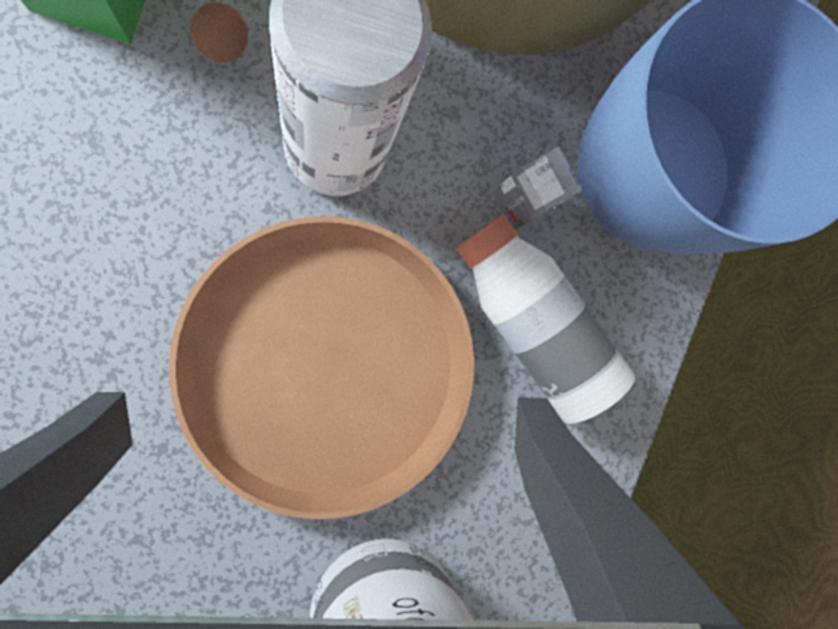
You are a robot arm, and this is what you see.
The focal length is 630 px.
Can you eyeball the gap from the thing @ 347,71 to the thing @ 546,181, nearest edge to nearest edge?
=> Around 61mm
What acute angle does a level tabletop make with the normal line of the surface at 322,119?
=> Around 0°
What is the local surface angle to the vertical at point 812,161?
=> Around 4°
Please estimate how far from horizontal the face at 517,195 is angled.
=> Around 90°
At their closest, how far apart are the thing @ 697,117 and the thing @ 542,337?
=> Around 39mm
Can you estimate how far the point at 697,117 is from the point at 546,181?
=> Around 136mm
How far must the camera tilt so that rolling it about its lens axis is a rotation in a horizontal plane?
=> Around 10°
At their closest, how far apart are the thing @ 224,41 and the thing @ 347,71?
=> Around 37mm
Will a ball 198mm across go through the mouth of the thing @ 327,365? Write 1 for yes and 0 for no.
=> 0
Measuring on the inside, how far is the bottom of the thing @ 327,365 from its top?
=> Around 20mm
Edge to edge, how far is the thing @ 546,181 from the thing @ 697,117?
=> Around 17mm
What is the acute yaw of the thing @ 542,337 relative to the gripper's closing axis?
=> Around 53°
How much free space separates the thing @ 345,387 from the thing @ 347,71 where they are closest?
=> Around 15mm
